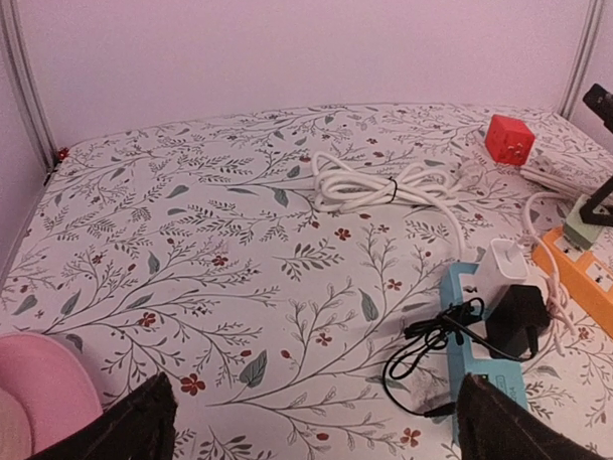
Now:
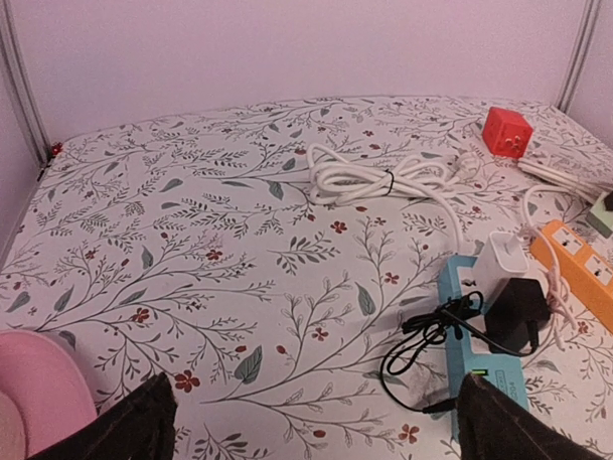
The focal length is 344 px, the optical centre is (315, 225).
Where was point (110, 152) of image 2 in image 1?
[116, 158]
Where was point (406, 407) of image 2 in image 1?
[408, 411]
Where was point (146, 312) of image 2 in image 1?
[152, 316]
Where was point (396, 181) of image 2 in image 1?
[399, 189]
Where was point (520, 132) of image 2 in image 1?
[523, 139]
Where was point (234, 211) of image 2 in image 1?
[239, 218]
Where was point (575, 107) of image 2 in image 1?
[577, 114]
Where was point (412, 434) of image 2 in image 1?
[413, 437]
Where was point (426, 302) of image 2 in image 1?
[428, 308]
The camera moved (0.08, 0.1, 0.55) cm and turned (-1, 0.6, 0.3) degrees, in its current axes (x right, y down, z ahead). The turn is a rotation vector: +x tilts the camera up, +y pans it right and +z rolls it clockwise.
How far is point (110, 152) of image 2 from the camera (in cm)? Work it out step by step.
Match in image 1: (116, 158)
Lens distortion: too large to triangulate
Estimated depth ≈ 44.9 cm
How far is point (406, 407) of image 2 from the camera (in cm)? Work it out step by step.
Match in image 1: (408, 411)
Lens distortion: too large to triangulate
Estimated depth ≈ 21.4 cm
